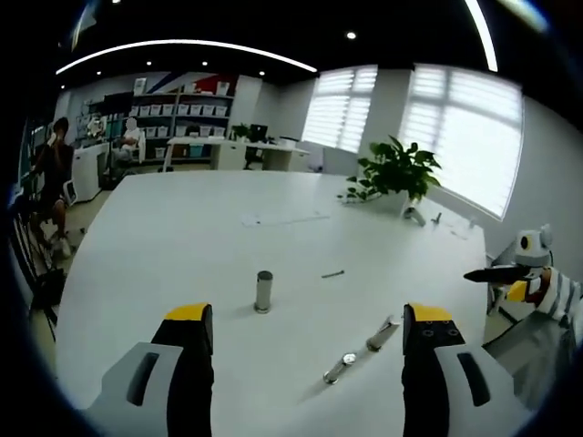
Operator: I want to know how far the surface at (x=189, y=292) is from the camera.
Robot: 23.8 cm.
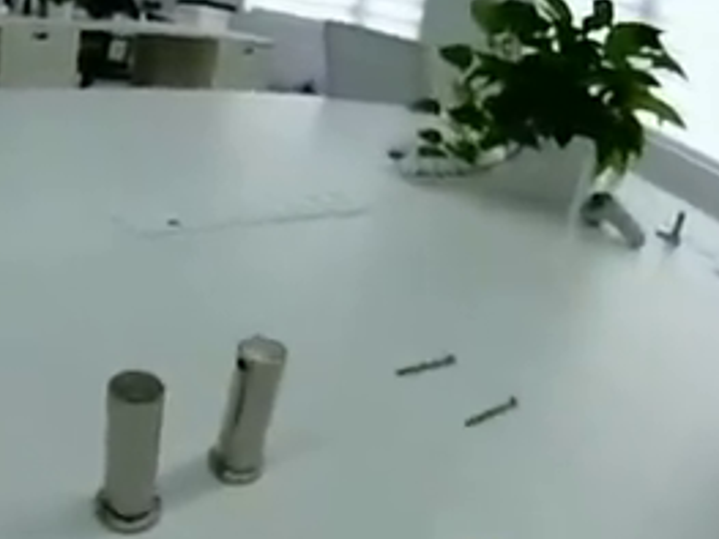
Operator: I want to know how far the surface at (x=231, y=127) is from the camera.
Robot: 83.0 cm.
